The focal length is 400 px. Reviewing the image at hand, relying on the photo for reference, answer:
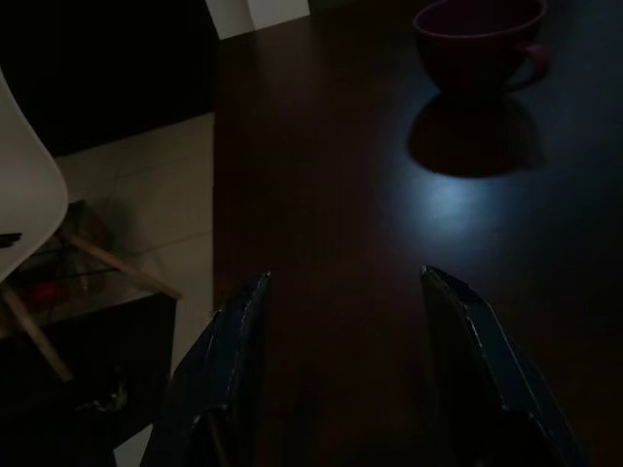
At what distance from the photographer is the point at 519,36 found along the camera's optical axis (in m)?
0.275

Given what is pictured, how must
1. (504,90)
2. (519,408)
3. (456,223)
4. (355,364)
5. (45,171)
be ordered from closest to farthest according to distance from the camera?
(519,408), (355,364), (456,223), (504,90), (45,171)

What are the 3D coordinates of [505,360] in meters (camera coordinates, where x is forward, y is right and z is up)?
(0.074, 0.036, -0.024)

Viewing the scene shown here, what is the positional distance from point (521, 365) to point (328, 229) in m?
0.192

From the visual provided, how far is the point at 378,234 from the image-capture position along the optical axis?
0.246 metres

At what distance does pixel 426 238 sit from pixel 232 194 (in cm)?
15.5

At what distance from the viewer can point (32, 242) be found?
78.9cm

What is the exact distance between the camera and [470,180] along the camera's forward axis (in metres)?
0.263

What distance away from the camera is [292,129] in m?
0.360

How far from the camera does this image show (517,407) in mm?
67

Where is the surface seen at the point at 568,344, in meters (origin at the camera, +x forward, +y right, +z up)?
(0.173, 0.112, -0.049)

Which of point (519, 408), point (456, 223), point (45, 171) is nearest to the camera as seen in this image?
point (519, 408)

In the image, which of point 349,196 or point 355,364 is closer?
point 355,364

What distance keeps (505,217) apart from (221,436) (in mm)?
215

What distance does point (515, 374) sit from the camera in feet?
0.234

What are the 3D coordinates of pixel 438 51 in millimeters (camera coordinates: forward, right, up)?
(301, 94, 138)

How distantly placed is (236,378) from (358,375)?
0.124 meters

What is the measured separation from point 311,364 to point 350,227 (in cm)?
9.6

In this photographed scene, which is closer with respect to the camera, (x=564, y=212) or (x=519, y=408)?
(x=519, y=408)

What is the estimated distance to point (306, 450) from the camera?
0.540ft

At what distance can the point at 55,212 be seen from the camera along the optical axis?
81.3 centimetres

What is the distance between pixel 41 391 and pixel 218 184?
2.697 feet

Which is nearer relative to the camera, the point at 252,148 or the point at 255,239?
the point at 255,239
